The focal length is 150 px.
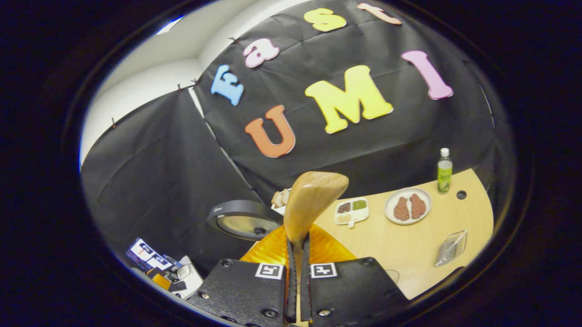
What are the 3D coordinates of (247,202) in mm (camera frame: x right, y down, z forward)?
(-110, 102, 336)

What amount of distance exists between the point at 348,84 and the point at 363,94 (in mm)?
92

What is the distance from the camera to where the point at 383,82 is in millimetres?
454

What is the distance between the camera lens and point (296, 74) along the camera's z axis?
61.6cm

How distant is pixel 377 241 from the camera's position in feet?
1.294

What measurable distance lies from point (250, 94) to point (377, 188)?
962 mm

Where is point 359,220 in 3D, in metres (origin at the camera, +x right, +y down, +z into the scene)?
(0.285, 0.263, 0.532)

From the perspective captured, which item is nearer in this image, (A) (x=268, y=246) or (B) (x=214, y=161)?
(A) (x=268, y=246)

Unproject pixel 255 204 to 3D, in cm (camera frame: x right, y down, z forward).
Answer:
(-9.1, 10.8, 34.2)

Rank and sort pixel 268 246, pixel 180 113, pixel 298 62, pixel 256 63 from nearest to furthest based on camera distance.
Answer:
pixel 268 246, pixel 298 62, pixel 256 63, pixel 180 113

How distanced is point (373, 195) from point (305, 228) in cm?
66.5

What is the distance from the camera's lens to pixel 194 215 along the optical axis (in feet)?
3.420

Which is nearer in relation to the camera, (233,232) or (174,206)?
(233,232)

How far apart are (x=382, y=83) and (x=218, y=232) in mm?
1736

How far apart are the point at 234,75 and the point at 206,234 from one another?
58.49 inches

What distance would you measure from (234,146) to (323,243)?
100.6cm

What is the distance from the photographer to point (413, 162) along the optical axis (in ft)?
1.766

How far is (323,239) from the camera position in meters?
0.103

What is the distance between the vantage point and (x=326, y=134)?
0.710m

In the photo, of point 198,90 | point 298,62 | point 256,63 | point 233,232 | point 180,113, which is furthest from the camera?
point 198,90

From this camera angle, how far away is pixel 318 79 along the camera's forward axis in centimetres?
59.1

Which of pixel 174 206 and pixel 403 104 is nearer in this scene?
pixel 403 104

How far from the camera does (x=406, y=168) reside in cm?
57.0
